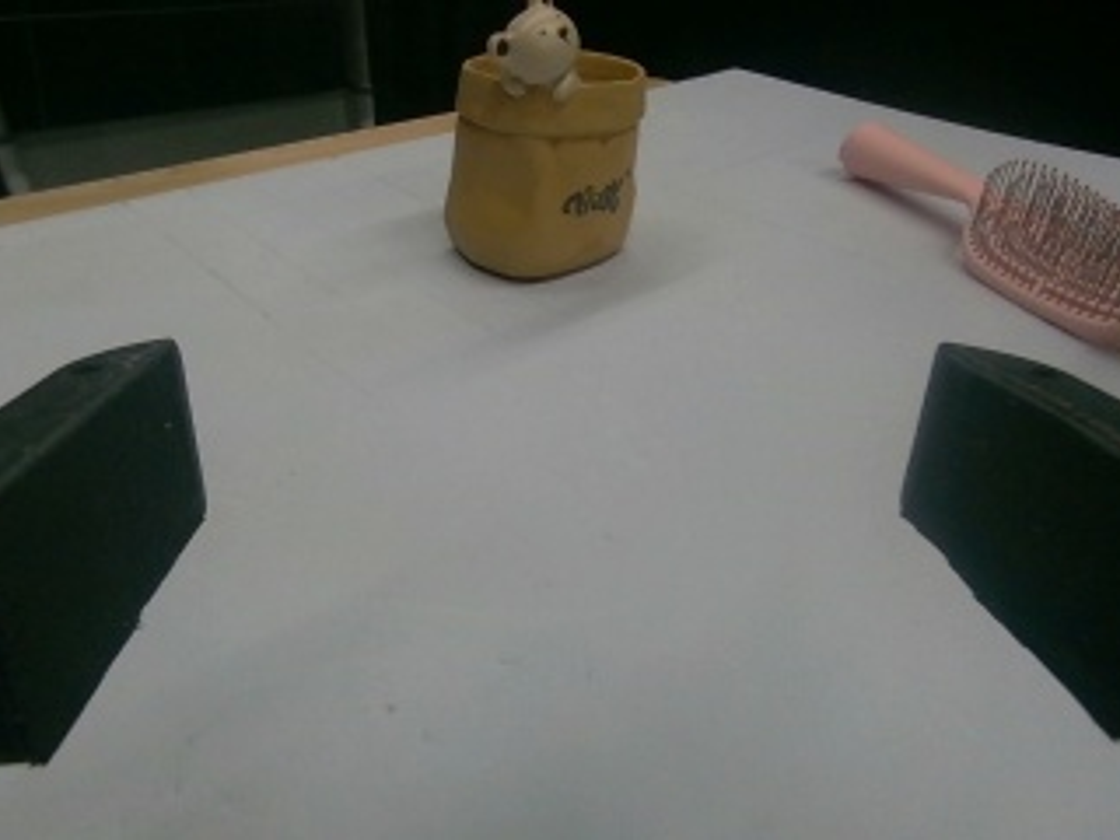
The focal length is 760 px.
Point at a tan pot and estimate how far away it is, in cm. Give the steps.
Pixel: (537, 211)
Edges: (457, 156), (631, 173)
Span in the image = √((631 - 457)² + (173 - 156)²) = 175 px
Real span ≈ 7.2 cm
Depth = focal length · real span / span in the image = 760 · 7.2 / 175 = 31.3 cm
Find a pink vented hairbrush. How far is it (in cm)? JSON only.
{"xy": [1062, 253], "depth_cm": 32.0}
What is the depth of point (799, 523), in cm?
20.8
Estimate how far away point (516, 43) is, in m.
0.264
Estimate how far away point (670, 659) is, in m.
0.171
